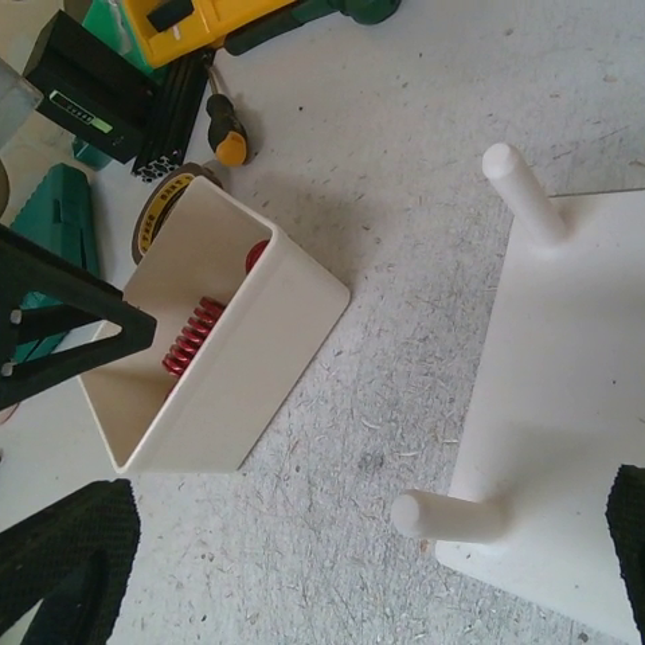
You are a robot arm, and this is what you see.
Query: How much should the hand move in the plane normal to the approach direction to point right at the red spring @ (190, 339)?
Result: left: 0.113 m; down: 0.089 m
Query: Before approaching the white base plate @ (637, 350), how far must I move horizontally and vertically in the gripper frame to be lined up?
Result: right: 0.104 m; down: 0.027 m
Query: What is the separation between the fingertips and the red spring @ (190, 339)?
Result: about 0.264 m
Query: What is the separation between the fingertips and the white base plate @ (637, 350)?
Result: about 0.150 m
